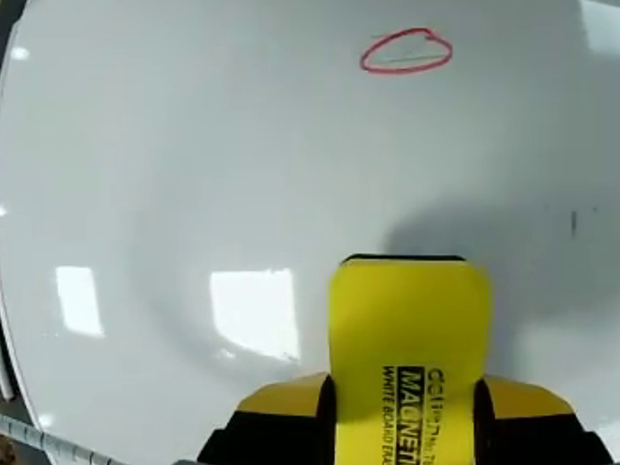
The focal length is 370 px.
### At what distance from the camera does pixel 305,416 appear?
It's roughly 0.081 meters from the lens.

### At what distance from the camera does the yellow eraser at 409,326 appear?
It's roughly 0.095 meters from the lens.

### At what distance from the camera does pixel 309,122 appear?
It's roughly 0.160 meters from the lens.

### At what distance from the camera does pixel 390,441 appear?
It's roughly 0.096 meters from the lens.

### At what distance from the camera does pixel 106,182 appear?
It's roughly 0.199 meters from the lens.

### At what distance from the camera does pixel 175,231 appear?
It's roughly 0.185 meters from the lens.

